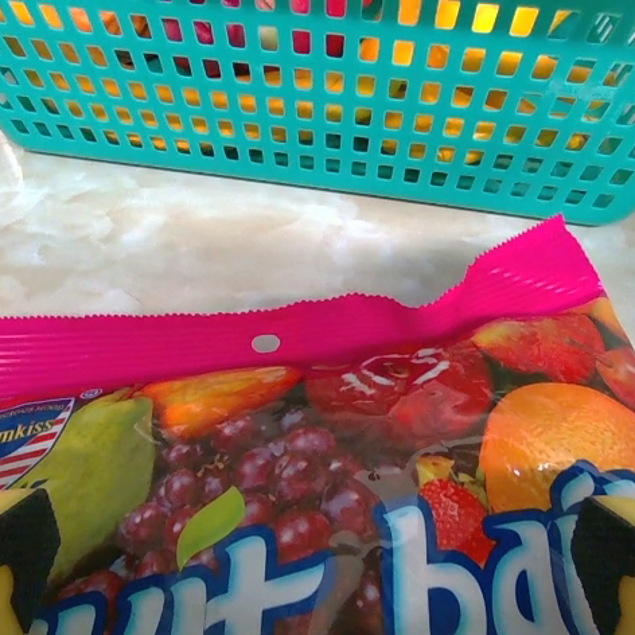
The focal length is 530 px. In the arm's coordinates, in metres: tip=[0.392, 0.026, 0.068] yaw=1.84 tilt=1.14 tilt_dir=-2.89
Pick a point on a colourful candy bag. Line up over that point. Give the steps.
Colourful candy bag: at (424, 456)
Spot straight below the gripper: (311, 539)
Gap right in the image ≈ 0.023 m
Gap up in the image ≈ 0.017 m
Image right, in the arm's axes = (cos(yaw), sin(yaw)) = (cos(1.84), sin(1.84)) = (-0.266, 0.964)
Image up, in the arm's axes = (-sin(yaw), cos(yaw)) = (-0.964, -0.266)
Move = gap right * image right + gap up * image up = 0.023 * (-0.266, 0.964) + 0.017 * (-0.964, -0.266) = (-0.023, 0.018) m
Goal = tip + move = (0.392, 0.026) + (-0.023, 0.018) = (0.369, 0.044) m
Distance to move = sqrt((-0.023)^2 + 0.018^2) = 0.029 m
Already lined up (within 0.02 m)? 0.029 >= 0.02, so no
